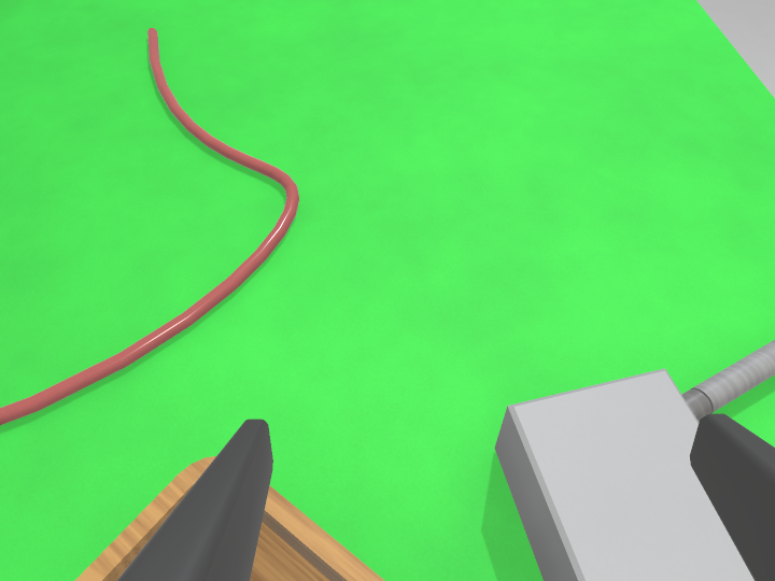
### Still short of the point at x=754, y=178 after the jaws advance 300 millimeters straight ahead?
nope

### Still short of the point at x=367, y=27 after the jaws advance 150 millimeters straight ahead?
yep

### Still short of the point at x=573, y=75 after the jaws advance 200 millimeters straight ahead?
yep

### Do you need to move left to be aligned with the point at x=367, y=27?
yep

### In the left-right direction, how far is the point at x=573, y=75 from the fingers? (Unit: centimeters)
right 8.6 centimeters

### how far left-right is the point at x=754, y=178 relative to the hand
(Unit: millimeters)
right 150 millimeters

